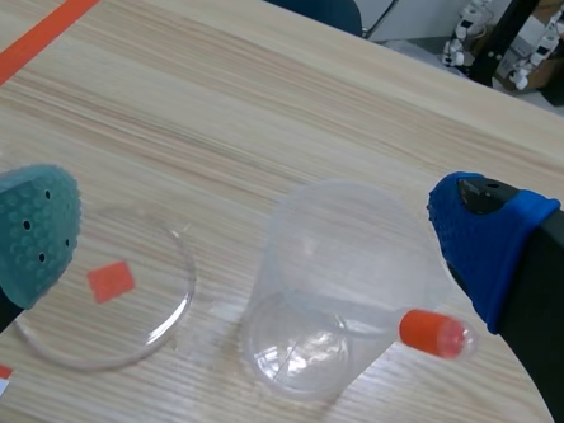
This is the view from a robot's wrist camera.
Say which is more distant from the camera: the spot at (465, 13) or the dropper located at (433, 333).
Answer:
spot at (465, 13)
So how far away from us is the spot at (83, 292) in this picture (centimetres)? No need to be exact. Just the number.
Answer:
27
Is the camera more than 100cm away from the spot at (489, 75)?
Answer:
Yes
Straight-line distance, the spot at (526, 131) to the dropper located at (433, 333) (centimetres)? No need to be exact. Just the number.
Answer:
37
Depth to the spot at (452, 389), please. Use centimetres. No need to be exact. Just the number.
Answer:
29
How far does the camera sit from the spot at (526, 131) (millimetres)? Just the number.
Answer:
454
